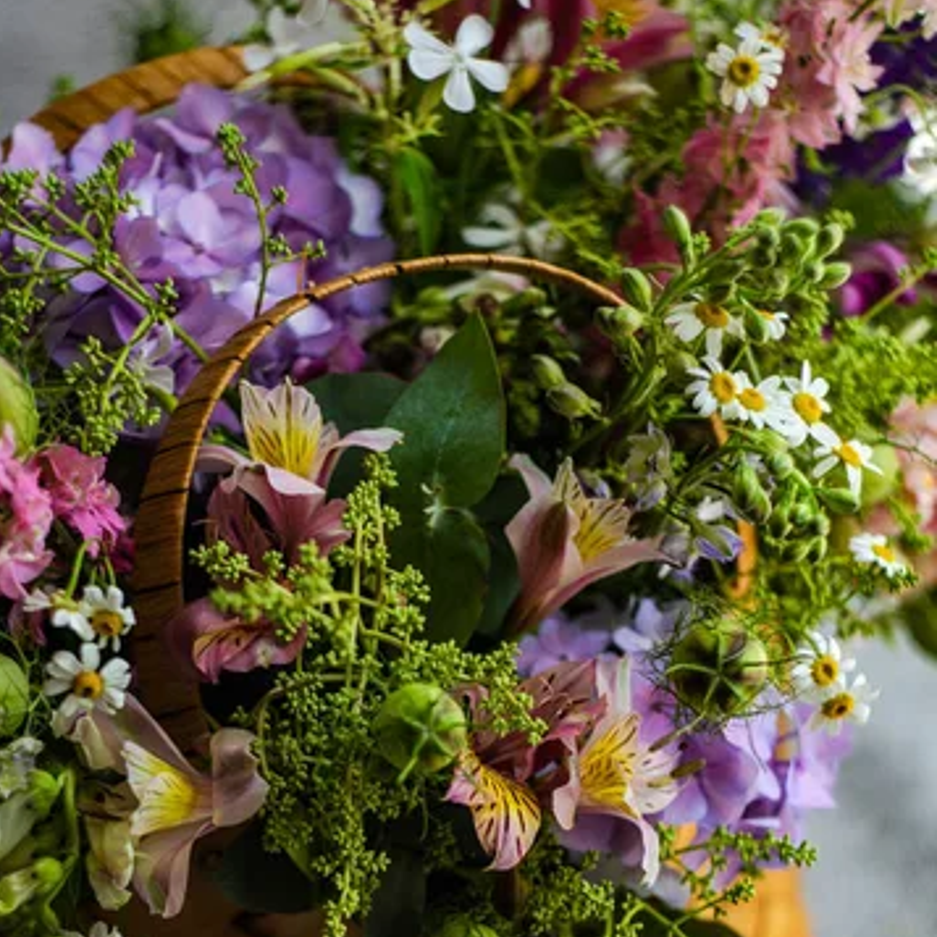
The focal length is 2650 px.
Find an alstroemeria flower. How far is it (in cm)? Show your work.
Pixel: (623, 770)
Opposite edges: (615, 665), (644, 880)
Apparent size = √((644 − 615)² + (880 − 665)²) = 217 px
Real size ≈ 5.4 cm
Distance = focal length × real size / apparent size = 2650 × 5.4 / 217 = 65.9 cm
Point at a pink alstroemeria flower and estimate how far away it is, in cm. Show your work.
Pixel: (171, 793)
Opposite edges: (129, 696), (182, 906)
Apparent size = √((182 − 129)² + (906 − 696)²) = 217 px
Real size ≈ 5.3 cm
Distance = focal length × real size / apparent size = 2650 × 5.3 / 217 = 64.7 cm
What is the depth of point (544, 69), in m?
0.80
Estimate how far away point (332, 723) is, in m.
0.64
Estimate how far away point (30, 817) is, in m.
0.64
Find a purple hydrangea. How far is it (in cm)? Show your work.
Pixel: (712, 754)
Opposite edges: (541, 625), (804, 814)
Apparent size = √((804 − 541)² + (814 − 625)²) = 324 px
Real size ≈ 8.9 cm
Distance = focal length × real size / apparent size = 2650 × 8.9 / 324 = 72.8 cm
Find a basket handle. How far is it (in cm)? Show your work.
Pixel: (185, 460)
Opposite edges: (137, 665), (437, 255)
Apparent size = √((437 − 137)² + (665 − 255)²) = 508 px
Real size ≈ 12.7 cm
Distance = focal length × real size / apparent size = 2650 × 12.7 / 508 = 66.2 cm
